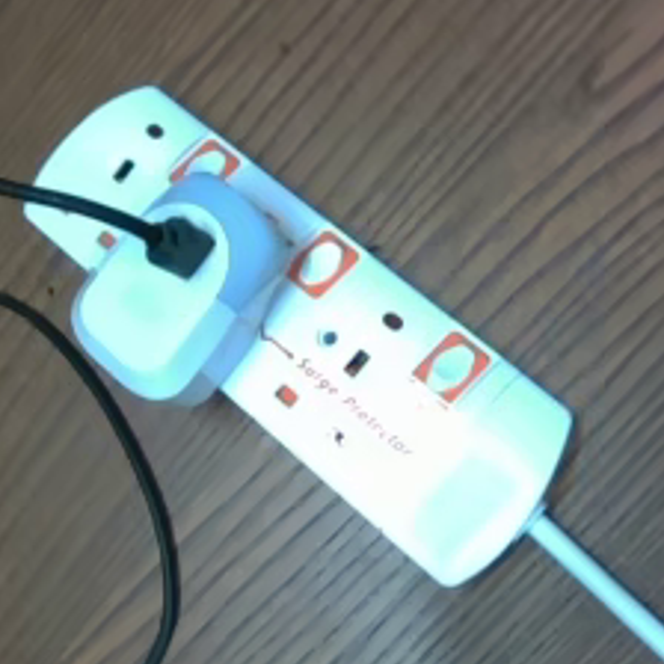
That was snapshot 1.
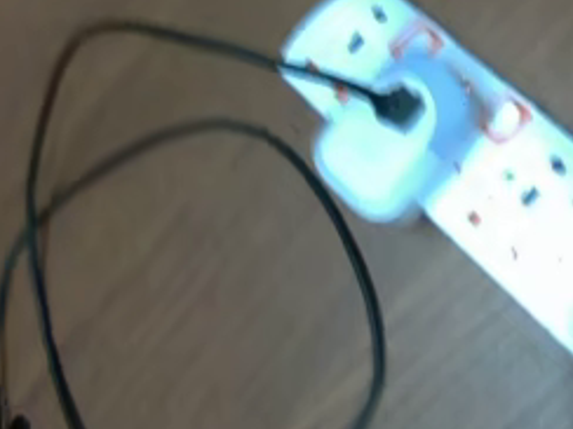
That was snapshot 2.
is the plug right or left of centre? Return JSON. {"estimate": "right"}
